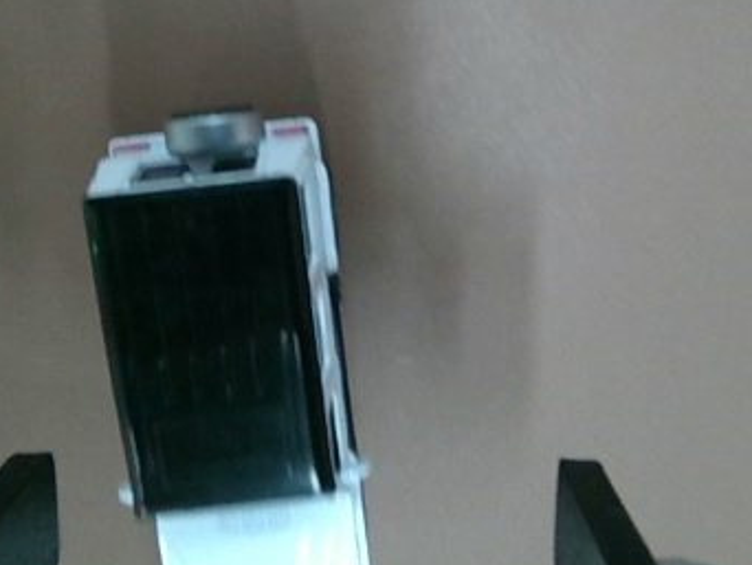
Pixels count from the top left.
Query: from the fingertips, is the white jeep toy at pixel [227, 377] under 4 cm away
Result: Yep.
